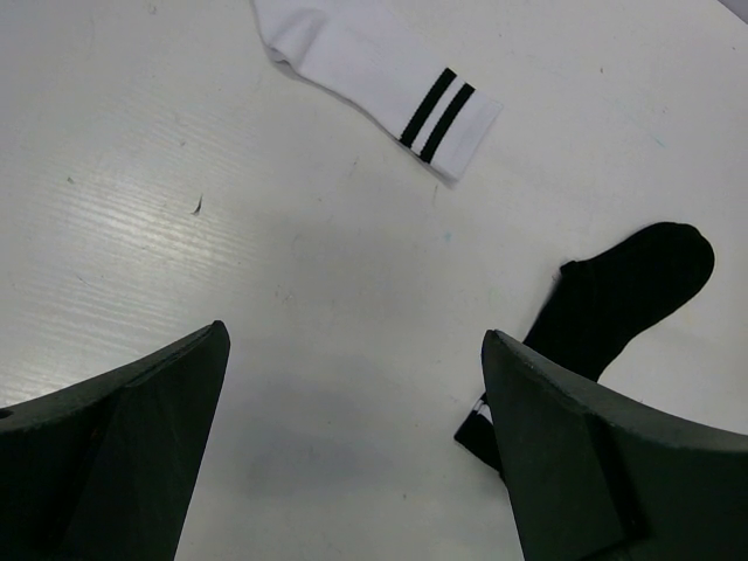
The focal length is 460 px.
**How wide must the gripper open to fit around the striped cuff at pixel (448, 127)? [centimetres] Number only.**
5.2

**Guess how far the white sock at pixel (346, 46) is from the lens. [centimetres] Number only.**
31.1

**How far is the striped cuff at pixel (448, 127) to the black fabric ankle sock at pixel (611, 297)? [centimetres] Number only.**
20.1

